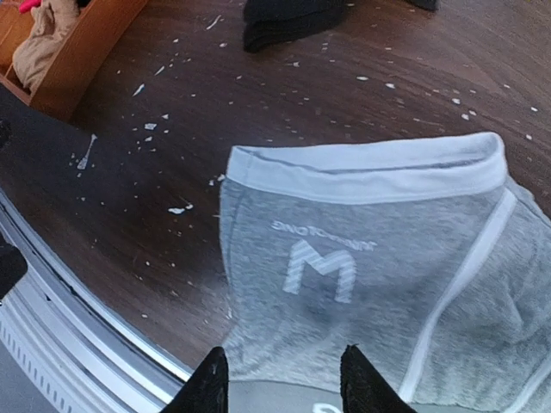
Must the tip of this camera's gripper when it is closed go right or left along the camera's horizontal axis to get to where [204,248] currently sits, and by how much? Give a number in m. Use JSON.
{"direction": "left", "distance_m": 0.049}

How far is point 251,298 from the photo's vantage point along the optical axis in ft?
0.546

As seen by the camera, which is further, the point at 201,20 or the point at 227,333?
the point at 201,20

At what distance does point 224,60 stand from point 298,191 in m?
0.111

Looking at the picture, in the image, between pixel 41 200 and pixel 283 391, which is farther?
pixel 41 200

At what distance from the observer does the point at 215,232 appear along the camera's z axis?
0.585 feet

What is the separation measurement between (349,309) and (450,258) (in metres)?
0.062

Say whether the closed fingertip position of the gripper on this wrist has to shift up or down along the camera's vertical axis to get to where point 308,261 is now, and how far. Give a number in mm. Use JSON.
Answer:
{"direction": "up", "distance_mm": 24}

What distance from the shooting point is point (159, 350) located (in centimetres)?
17.8

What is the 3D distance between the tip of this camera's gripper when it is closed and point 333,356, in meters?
0.076

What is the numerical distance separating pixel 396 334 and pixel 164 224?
159 mm

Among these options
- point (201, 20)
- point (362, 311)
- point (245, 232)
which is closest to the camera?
point (362, 311)

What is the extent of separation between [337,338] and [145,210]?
0.490ft

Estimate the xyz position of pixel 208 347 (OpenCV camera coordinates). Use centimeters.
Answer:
(-4.6, 9.3, 17.1)

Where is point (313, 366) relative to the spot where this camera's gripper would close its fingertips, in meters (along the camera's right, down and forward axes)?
(0.019, 0.042, 0.063)

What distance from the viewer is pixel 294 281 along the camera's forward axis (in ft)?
0.519

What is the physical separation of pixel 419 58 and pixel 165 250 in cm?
21.7

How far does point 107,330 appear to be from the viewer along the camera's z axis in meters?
0.186

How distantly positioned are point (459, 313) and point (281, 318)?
0.338ft

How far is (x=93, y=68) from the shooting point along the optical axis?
0.208 meters

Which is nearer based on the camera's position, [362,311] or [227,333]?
[362,311]

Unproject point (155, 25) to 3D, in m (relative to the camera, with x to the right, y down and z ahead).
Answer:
(-0.109, -0.157, 0.208)

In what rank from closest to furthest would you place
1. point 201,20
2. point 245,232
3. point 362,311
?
point 362,311 < point 245,232 < point 201,20

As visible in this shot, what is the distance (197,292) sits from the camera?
0.176 m

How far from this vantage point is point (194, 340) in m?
0.173

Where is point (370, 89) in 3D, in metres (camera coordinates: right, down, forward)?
(0.059, -0.074, 0.172)

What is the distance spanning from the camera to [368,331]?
147 mm
